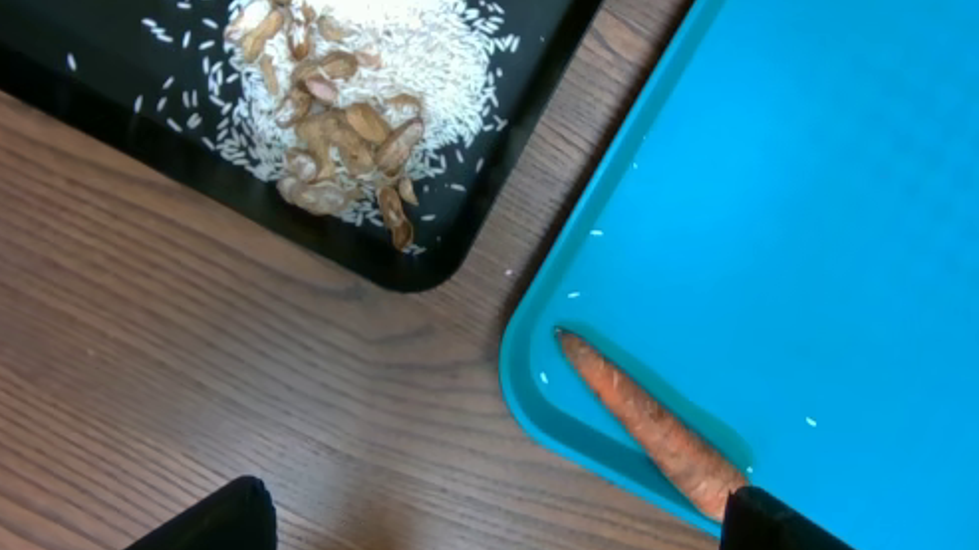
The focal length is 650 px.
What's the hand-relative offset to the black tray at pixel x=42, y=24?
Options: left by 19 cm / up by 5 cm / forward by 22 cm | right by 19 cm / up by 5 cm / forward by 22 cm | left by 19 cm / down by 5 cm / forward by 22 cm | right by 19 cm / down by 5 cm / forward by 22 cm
left by 19 cm / up by 5 cm / forward by 22 cm
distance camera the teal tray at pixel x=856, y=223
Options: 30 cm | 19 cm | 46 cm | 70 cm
30 cm
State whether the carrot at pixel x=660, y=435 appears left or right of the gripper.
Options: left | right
right
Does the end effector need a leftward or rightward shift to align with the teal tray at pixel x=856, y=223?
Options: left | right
right
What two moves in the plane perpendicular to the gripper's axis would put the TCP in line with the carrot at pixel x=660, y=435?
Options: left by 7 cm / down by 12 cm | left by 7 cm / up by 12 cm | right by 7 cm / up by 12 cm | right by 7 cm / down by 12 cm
right by 7 cm / down by 12 cm
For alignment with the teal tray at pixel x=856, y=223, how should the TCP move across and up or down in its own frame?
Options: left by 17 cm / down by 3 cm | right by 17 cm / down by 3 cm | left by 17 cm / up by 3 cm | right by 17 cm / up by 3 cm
right by 17 cm / down by 3 cm
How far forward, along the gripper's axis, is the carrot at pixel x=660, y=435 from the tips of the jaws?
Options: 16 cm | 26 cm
16 cm
